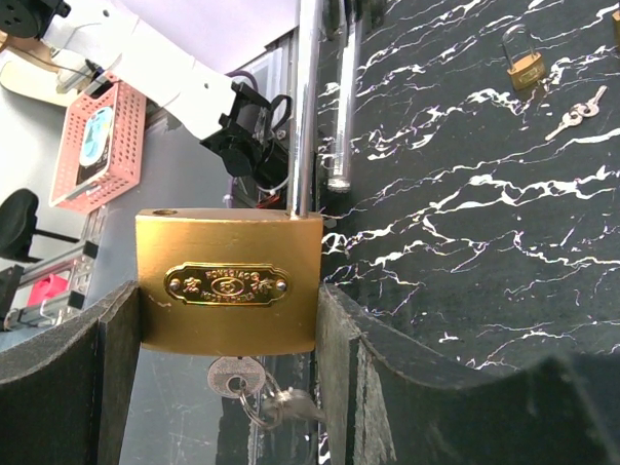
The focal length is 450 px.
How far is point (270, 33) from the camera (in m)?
0.772
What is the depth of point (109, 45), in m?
0.435
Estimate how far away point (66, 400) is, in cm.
7.8
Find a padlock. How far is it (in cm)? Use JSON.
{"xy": [228, 248], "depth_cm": 13.4}
